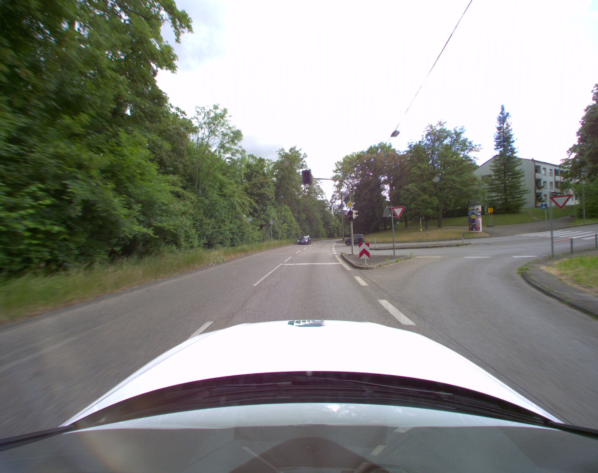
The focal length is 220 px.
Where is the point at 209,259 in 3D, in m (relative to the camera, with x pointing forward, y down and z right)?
(11.63, 1.26, -4.89)

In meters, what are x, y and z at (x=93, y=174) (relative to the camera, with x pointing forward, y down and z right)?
(6.24, -1.66, -5.84)

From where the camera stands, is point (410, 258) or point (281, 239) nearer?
point (410, 258)

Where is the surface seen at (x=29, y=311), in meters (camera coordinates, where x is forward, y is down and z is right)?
(4.22, 1.42, -5.17)

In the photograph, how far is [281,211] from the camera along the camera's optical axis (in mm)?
38836

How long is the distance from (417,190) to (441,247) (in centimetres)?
1705

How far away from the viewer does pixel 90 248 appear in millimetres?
6861

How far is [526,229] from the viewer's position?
2767 centimetres

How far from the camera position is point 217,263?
12.2m

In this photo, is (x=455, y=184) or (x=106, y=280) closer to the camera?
(x=106, y=280)

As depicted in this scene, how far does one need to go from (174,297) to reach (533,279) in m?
11.3

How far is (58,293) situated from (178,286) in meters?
2.62

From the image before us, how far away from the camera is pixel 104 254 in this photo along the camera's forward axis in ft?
22.9

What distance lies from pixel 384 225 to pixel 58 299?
53.5m

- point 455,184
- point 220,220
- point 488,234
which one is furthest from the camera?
point 455,184

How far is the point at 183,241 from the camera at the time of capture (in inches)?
446

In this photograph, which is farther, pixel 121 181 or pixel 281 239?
pixel 281 239

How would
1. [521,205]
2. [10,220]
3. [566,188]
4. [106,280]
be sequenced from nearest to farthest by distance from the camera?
[10,220], [106,280], [521,205], [566,188]

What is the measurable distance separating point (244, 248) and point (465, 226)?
3741 centimetres

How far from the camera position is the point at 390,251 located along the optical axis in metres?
19.0

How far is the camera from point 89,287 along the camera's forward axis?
5413mm

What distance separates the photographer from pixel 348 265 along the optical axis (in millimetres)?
11612

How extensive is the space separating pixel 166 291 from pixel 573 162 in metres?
61.9
